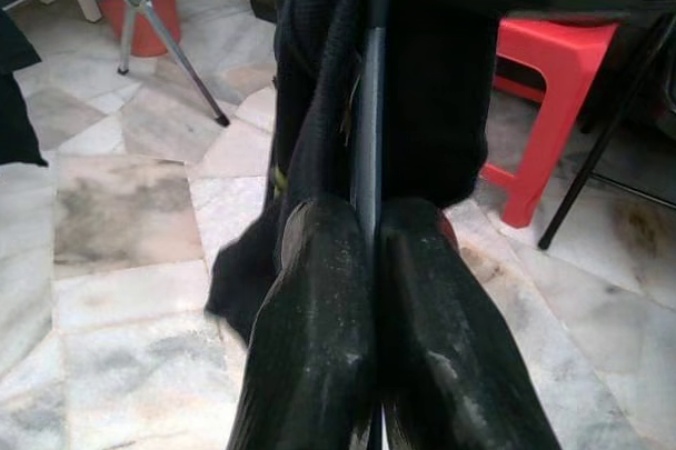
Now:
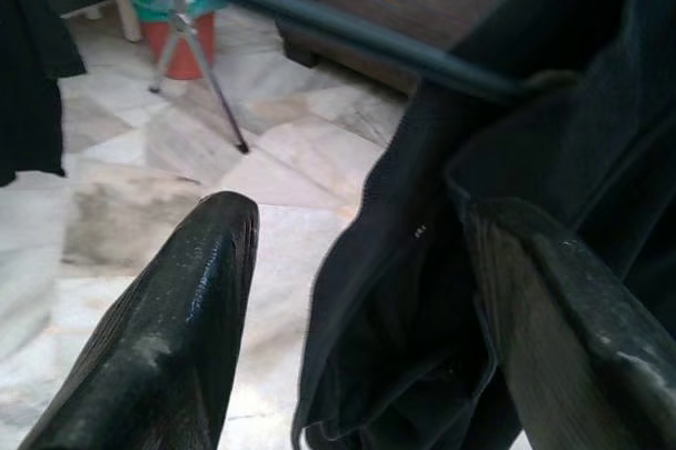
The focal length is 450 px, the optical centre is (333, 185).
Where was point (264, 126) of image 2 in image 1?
[242, 94]
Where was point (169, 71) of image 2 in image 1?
[133, 49]
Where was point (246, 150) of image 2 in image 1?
[226, 122]
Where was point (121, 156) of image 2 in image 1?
[99, 146]
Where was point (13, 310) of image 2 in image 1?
[14, 318]
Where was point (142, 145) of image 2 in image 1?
[119, 131]
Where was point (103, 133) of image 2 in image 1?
[77, 125]
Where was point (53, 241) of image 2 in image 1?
[43, 243]
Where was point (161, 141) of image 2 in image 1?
[138, 125]
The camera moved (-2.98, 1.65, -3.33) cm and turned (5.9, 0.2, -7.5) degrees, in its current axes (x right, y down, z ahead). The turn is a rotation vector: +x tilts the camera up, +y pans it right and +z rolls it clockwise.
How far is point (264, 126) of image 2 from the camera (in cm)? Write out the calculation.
Match in image 1: (242, 94)
Lens distortion: small
Corrected for the turn = (242, 94) rotated by (-5.9, -0.2, 7.5) degrees = (251, 130)
Disparity in x = 251 - 264 = -13 px
Pixels from centre = 251 - 333 = -82 px
Depth = (focal length * move right - pixels from centre * move ahead) / disparity = (450 * (-2.98) - (-82) * (-3.33)) / (-13) = (-1341 - 273.06) / (-13) = -1614.06 / (-13) = 124.2 cm
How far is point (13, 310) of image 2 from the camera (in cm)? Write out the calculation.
Match in image 1: (14, 318)
Lens distortion: small
Corrected for the turn = (14, 318) rotated by (-5.9, -0.2, 7.5) degrees = (-17, 325)
Disparity in x = -17 - 13 = -30 px
Pixels from centre = -17 - 333 = -350 px
Depth = (focal length * move right - pixels from centre * move ahead) / disparity = (450 * (-2.98) - (-350) * (-3.33)) / (-30) = (-1341 - 1165.5) / (-30) = -2506.5 / (-30) = 83.5 cm
